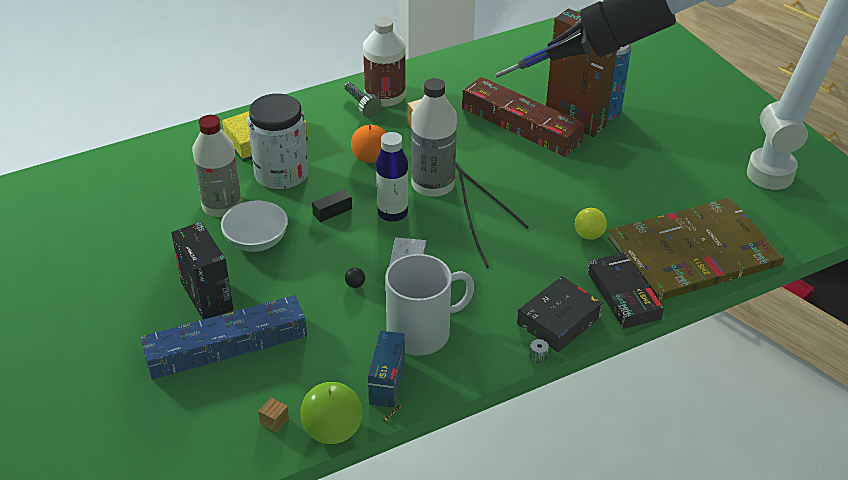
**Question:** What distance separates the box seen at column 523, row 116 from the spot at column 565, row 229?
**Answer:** approximately 0.2 metres

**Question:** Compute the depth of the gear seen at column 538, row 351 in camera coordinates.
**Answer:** approximately 1.5 metres

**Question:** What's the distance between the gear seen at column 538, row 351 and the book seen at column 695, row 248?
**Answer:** approximately 0.3 metres

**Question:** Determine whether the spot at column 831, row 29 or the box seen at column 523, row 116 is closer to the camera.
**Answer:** the spot at column 831, row 29

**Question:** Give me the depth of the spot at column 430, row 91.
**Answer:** approximately 1.6 metres

